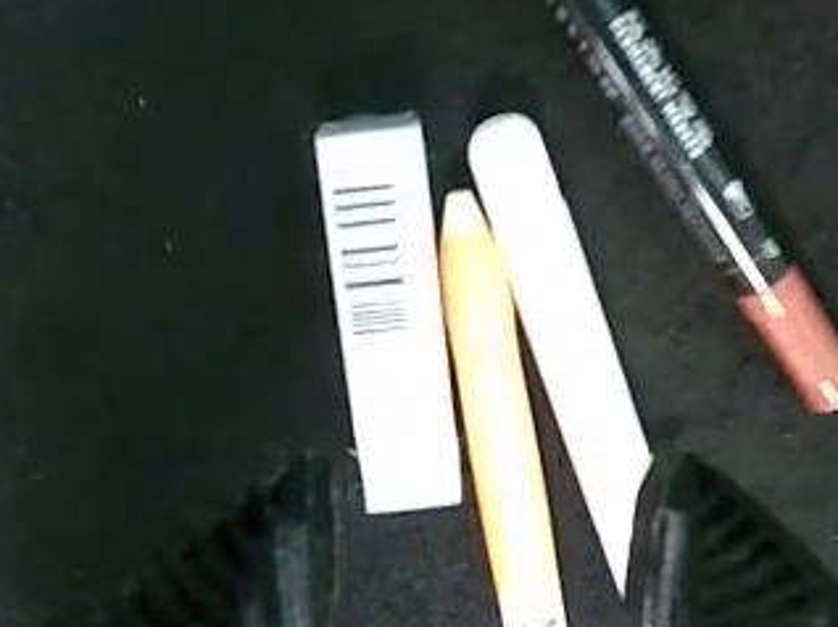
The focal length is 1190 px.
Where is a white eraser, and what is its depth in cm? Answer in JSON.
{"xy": [383, 312], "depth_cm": 18.9}
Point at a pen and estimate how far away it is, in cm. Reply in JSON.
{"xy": [607, 22], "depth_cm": 17.9}
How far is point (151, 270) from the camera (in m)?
0.195
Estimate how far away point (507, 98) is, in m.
0.190
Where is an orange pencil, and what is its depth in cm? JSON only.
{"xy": [507, 522], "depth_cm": 20.2}
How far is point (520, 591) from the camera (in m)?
0.206
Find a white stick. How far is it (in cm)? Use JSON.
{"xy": [567, 338], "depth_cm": 19.4}
